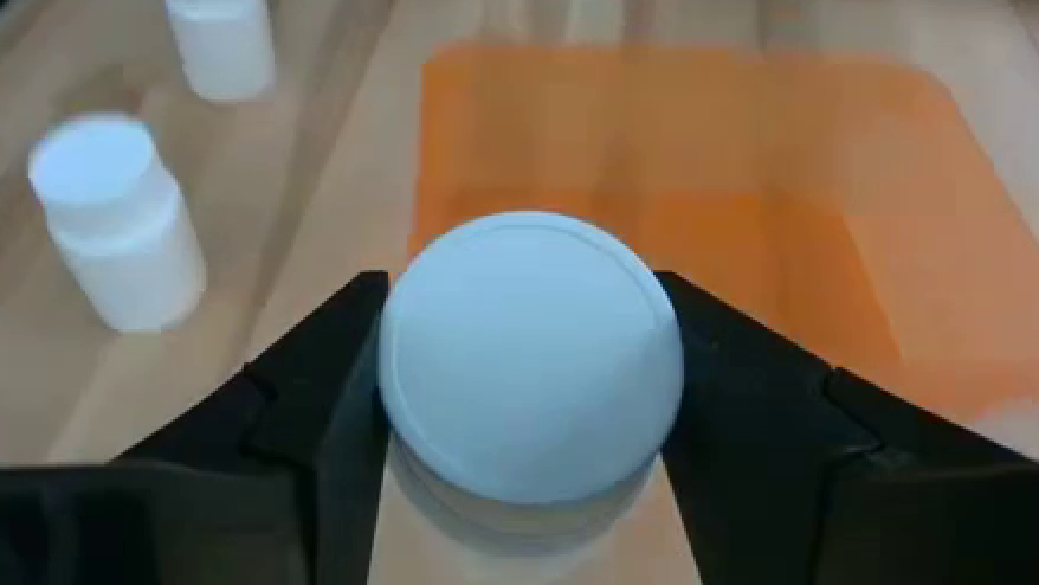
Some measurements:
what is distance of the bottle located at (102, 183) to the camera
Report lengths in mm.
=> 222 millimeters
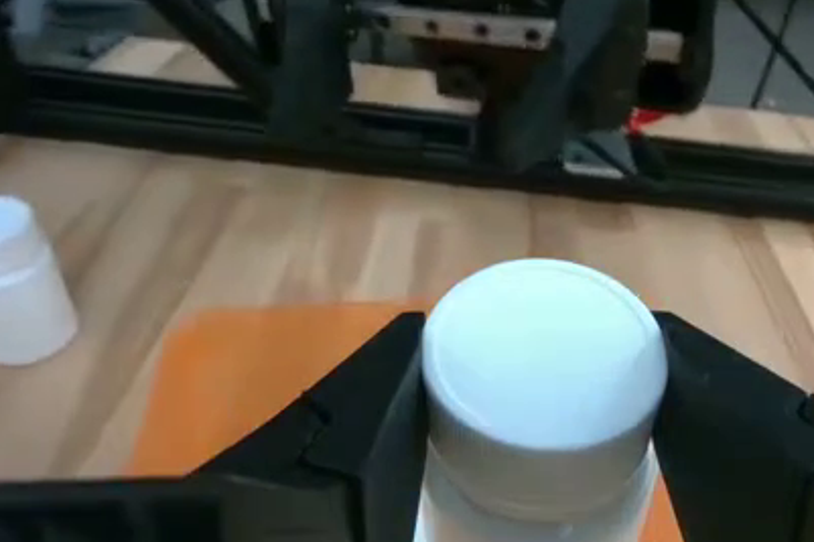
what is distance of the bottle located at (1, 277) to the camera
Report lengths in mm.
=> 275 millimeters
